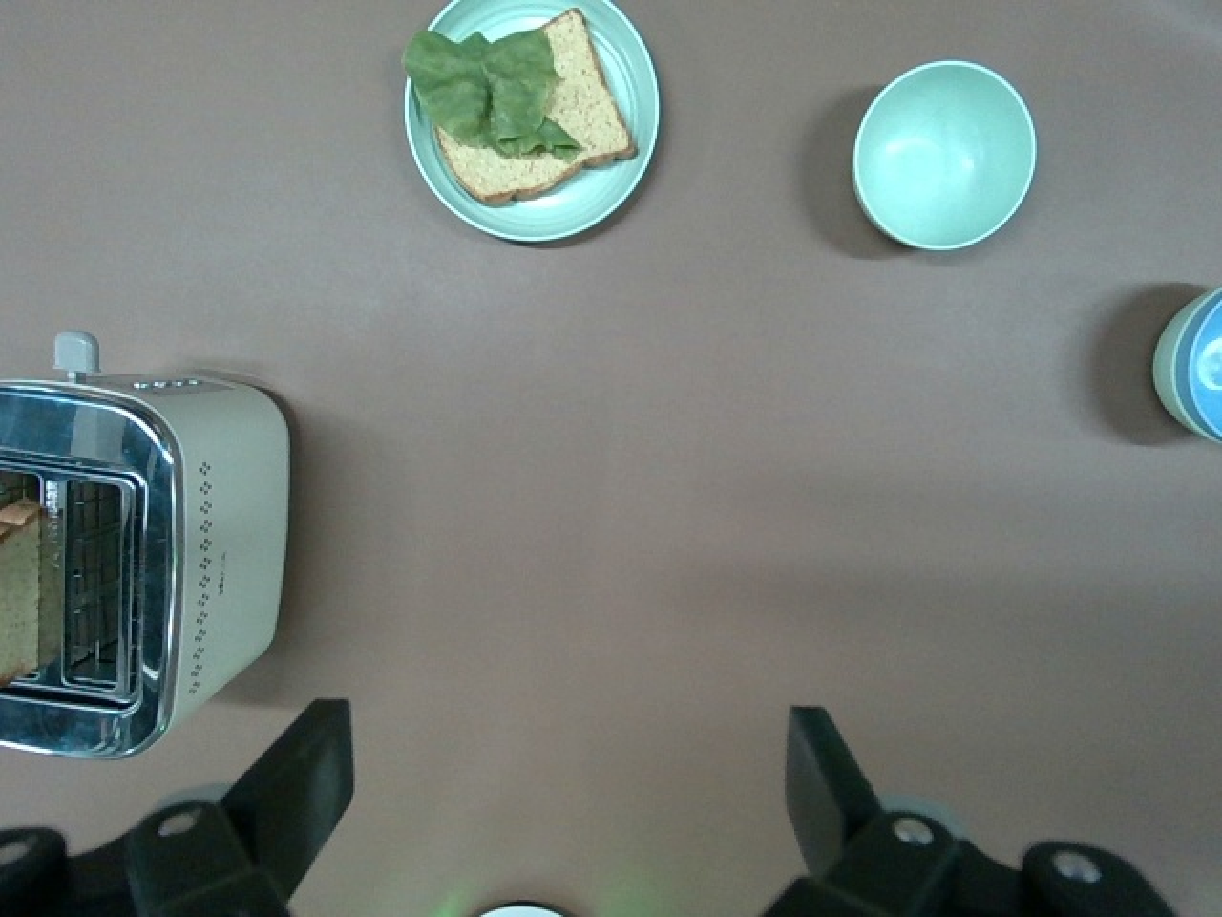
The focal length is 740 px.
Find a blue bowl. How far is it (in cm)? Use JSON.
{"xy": [944, 153], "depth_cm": 58.0}
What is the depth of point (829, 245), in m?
0.61
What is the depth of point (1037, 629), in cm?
65.0
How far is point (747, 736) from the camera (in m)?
0.67
